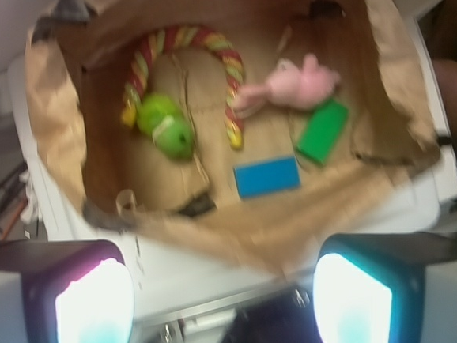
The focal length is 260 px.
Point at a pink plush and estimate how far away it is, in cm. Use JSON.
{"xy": [294, 88], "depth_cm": 23.9}
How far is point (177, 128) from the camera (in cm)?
24.8
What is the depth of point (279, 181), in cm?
26.8
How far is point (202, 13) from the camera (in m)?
0.253
